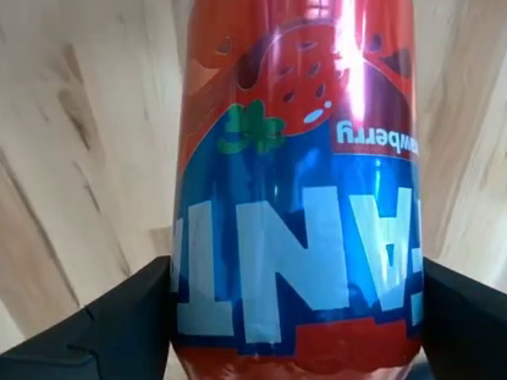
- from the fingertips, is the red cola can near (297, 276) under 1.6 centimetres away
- no
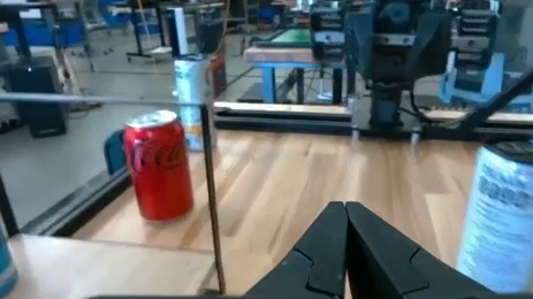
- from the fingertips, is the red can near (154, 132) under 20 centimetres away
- no
